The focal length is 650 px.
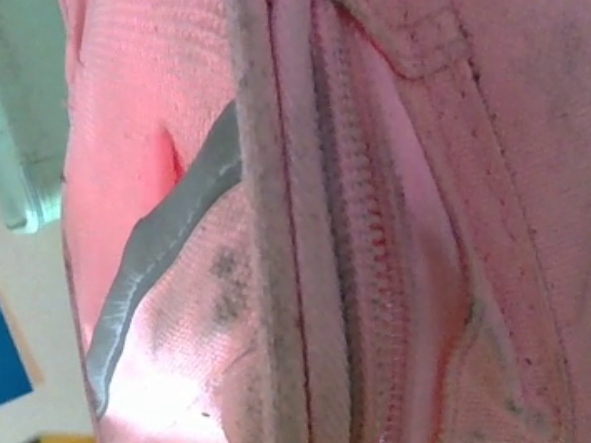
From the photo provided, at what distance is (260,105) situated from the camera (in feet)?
0.24

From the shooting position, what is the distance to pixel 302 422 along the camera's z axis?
7.1 centimetres

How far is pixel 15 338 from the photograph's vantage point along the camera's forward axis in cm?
75.8

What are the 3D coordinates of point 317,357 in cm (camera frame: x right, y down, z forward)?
(0.2, 1.5, 7.3)

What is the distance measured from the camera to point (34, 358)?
76.9 cm

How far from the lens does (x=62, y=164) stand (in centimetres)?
55.2

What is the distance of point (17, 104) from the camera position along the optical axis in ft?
1.76

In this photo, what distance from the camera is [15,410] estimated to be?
0.76 meters

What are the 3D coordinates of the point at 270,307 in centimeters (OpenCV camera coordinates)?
(-0.3, 1.0, 7.2)

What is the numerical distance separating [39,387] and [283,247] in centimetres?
79.2

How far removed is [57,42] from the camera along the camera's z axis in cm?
55.3

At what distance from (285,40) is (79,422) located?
82.0 centimetres

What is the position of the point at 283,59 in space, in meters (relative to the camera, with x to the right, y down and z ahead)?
(-0.001, -0.019, 0.077)

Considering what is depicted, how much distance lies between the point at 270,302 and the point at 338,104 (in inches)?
1.00

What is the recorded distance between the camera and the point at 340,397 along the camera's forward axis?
0.07 m
